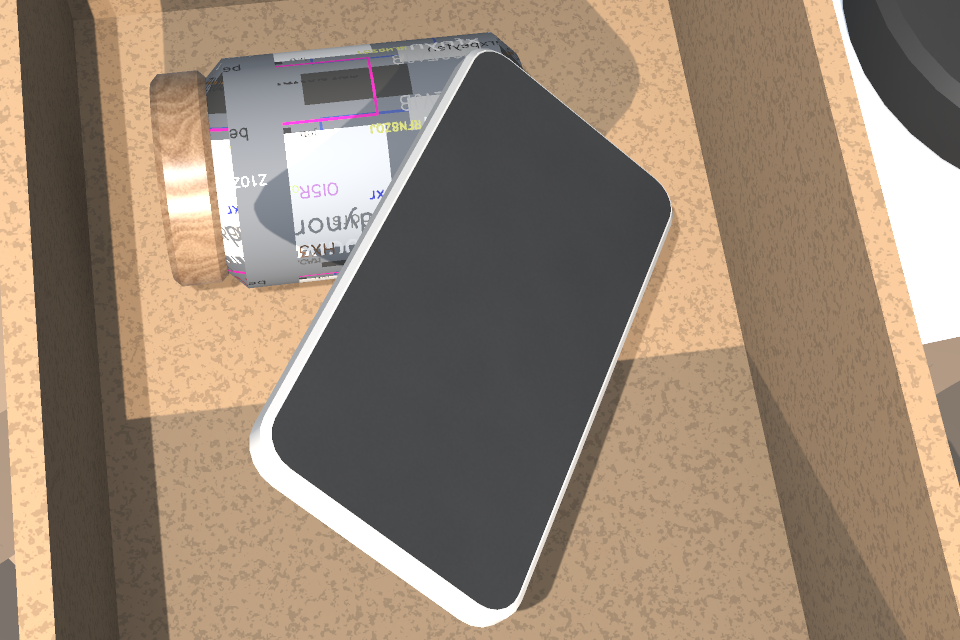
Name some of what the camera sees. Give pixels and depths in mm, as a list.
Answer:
- phone (468,342): 418 mm

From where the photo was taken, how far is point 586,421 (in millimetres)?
429

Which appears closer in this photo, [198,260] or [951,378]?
[198,260]

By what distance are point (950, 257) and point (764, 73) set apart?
10.8 cm

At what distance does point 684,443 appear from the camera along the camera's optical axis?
1.668 feet

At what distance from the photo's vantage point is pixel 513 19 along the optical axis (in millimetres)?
559

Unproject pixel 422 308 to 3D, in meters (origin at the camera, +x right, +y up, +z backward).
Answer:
(-0.013, 0.003, -0.415)

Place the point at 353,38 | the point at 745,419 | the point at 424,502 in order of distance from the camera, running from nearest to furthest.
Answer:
the point at 424,502 < the point at 745,419 < the point at 353,38

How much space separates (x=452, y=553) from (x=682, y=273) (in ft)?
0.550

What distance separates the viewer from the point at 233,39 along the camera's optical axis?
55.0cm

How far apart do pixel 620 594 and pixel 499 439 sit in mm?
99

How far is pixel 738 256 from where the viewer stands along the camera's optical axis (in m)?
0.516

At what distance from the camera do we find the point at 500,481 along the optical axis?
15.97 inches

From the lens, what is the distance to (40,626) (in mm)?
361

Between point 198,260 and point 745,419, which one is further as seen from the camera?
point 745,419

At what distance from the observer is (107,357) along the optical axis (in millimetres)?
508

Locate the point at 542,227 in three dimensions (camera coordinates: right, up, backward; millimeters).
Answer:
(16, 23, -448)

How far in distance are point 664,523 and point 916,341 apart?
4.86 inches
